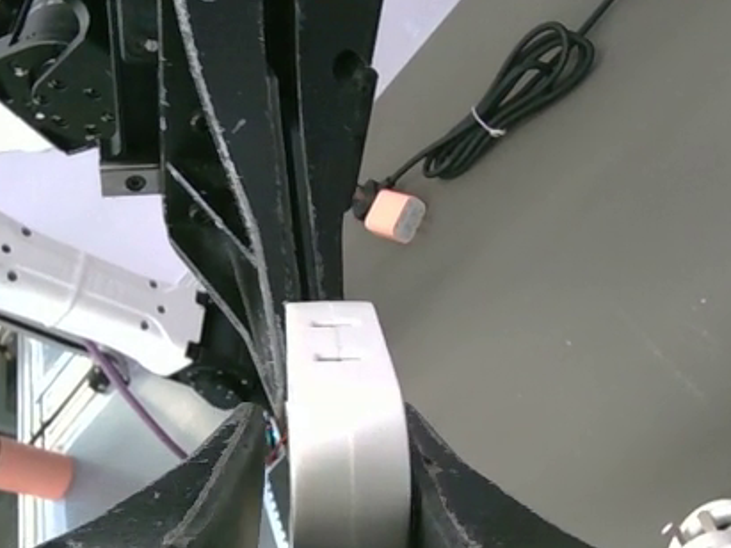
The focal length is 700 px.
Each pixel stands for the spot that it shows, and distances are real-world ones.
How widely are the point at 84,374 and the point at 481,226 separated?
0.700 metres

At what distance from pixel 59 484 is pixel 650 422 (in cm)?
77.8

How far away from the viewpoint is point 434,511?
0.291 ft

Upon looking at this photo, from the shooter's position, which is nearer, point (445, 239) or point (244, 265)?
point (244, 265)

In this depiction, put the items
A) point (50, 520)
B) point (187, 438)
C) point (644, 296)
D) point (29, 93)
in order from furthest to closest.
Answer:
point (50, 520) → point (187, 438) → point (644, 296) → point (29, 93)

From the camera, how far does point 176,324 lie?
54.7cm

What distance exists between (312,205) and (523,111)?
48.7 centimetres

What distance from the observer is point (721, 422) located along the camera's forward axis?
40.7 cm

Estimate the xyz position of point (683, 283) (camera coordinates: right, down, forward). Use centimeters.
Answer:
(20.7, 0.7, 45.9)

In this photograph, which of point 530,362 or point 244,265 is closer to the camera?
point 244,265

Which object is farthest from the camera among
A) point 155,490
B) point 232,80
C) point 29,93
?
point 29,93

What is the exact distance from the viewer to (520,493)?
1.555ft

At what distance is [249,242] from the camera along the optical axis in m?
0.178

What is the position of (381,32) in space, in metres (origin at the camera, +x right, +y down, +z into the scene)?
(0.018, -0.278, 0.828)

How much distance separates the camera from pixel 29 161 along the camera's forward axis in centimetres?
78.4

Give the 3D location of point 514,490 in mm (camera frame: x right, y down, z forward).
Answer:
(104, 150, 478)

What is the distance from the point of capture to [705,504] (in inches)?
15.39

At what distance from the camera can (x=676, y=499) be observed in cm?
40.5

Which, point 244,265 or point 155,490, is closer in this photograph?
point 155,490

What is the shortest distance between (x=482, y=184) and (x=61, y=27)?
41.6 centimetres

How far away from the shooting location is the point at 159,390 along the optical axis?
0.867m

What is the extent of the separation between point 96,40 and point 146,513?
8.52 inches

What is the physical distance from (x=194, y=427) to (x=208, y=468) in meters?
0.714
